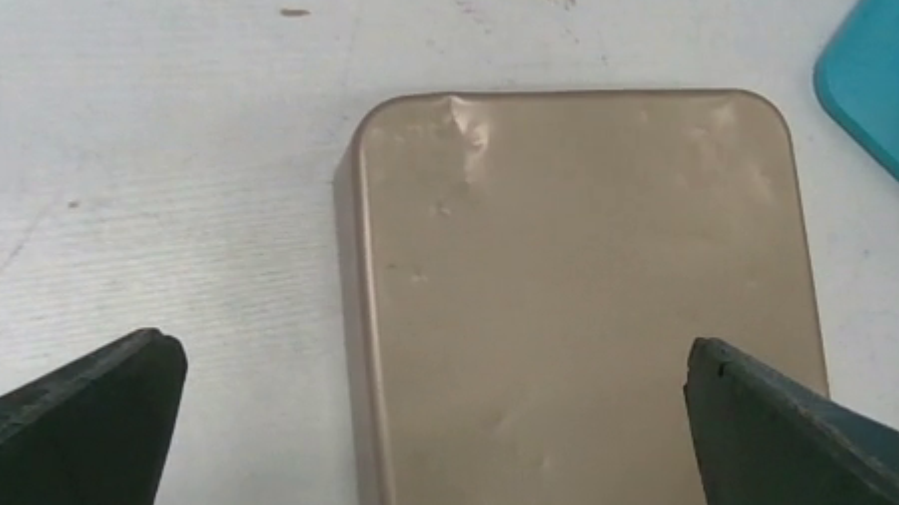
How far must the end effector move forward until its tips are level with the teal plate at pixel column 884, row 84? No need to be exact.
About 11 inches.
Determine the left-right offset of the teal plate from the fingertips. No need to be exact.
9 inches to the right.
